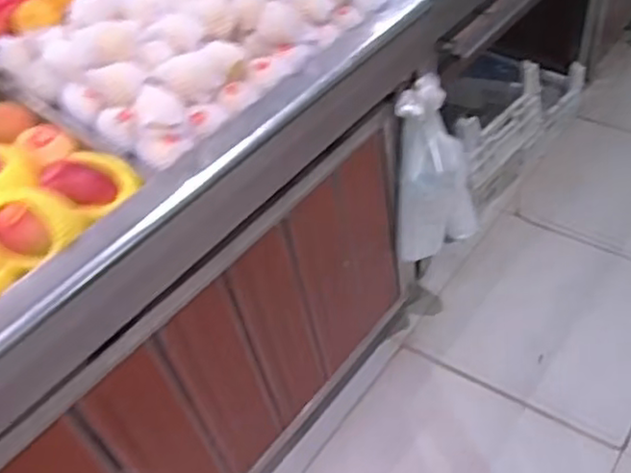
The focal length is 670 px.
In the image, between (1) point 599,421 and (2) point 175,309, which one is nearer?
(2) point 175,309

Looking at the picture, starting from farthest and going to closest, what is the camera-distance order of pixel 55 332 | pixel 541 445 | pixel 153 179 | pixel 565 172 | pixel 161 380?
pixel 565 172 → pixel 541 445 → pixel 161 380 → pixel 153 179 → pixel 55 332

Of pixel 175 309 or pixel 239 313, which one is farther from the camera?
pixel 239 313

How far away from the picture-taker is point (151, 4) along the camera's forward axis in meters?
1.143

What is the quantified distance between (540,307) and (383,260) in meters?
0.505

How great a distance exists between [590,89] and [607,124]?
19.5cm

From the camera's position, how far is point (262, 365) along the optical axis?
1.266 metres

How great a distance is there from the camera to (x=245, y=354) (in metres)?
1.219

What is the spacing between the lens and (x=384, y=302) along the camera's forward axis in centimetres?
157.0

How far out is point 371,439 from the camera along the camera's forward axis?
151.5cm

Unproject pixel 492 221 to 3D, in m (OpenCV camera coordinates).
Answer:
(0.528, -0.041, 1.927)

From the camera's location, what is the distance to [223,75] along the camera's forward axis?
105.8 centimetres

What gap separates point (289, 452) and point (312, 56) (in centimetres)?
87.8

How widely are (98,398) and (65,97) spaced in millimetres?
456

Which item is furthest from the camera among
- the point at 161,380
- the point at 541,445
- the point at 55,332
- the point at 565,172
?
the point at 565,172

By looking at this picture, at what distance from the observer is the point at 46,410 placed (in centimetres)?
92.0

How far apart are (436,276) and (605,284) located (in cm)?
46.2

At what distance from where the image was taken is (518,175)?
2.067m

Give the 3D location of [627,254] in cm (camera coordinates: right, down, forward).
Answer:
(89.7, 5.2, 182.2)

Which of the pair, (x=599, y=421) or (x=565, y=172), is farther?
(x=565, y=172)

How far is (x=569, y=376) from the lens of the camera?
1.544 meters

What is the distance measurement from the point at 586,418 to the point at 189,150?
1.078 metres

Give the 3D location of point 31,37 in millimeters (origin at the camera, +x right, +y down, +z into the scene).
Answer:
(-443, -312, 1145)
